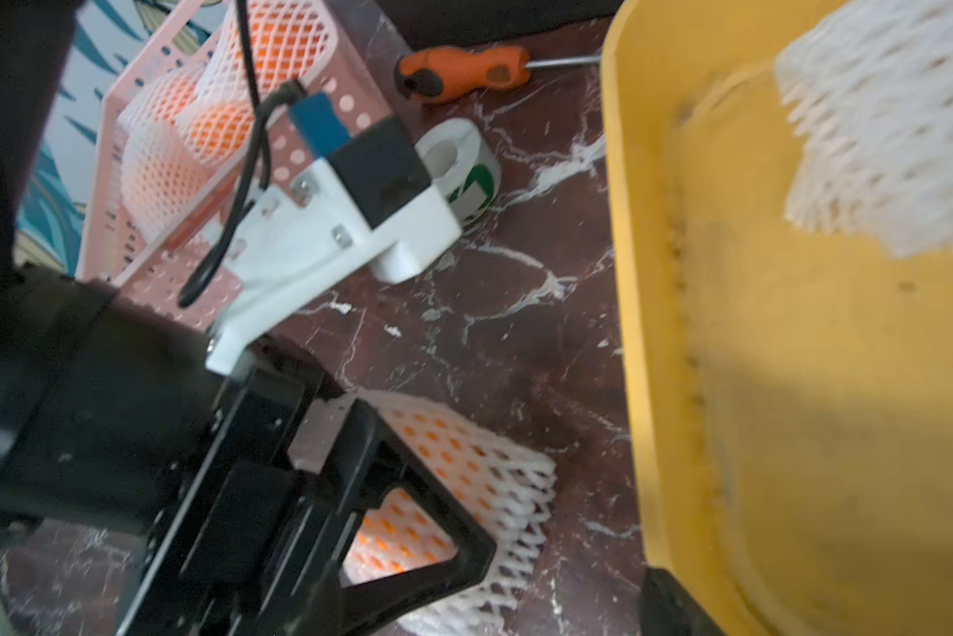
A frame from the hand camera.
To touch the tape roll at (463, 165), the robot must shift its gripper 1.4 cm to the left, 5.6 cm up and 19.8 cm forward.
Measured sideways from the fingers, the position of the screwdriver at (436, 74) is 3.5 cm to the left.
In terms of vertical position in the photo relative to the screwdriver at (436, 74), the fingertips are further down.
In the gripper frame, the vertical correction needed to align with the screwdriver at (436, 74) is 10.0 cm up.
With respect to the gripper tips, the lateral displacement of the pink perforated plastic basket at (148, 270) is 22.2 cm to the left.
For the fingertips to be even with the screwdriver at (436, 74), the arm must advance 27.2 cm.
